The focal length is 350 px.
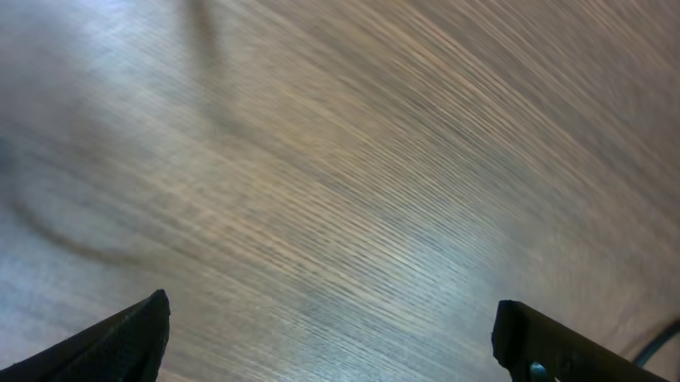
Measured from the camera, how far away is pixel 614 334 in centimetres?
23.8

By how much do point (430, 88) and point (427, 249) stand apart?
0.091 meters

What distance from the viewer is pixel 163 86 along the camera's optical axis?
0.162 metres

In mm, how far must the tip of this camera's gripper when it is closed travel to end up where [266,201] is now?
97

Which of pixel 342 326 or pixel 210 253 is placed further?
pixel 342 326

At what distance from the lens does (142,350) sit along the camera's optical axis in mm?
82

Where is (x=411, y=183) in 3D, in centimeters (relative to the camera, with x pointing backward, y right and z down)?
(-19.2, 4.2, -0.4)

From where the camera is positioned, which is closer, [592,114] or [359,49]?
[359,49]

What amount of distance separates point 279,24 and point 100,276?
154mm

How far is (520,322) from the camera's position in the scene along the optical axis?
85 mm

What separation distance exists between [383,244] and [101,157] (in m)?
0.149

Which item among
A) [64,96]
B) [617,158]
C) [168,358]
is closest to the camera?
[64,96]

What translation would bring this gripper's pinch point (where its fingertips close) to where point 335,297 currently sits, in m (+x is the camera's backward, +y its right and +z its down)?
(-0.102, -0.001, 0.027)

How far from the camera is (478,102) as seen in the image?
19.0cm

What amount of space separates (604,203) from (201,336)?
0.838 feet

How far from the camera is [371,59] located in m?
0.176

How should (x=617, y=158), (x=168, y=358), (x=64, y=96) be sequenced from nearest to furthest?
(x=64, y=96)
(x=168, y=358)
(x=617, y=158)

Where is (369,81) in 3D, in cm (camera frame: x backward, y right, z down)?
(-17.7, 1.7, -5.6)

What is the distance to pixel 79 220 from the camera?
166 mm

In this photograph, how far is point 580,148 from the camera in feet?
0.675

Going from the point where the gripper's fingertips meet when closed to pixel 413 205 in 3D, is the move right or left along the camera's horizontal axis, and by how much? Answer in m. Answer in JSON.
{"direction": "right", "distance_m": 0.044}

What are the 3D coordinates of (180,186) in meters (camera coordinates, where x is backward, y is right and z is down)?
(-0.171, -0.078, -0.002)

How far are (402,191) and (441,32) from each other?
3.39 inches

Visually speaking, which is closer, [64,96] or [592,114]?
[64,96]

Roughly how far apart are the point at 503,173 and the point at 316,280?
0.408 feet

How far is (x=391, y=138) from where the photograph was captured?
0.185m

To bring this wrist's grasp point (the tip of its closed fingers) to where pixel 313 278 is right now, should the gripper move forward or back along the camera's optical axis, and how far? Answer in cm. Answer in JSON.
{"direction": "forward", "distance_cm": 9.8}
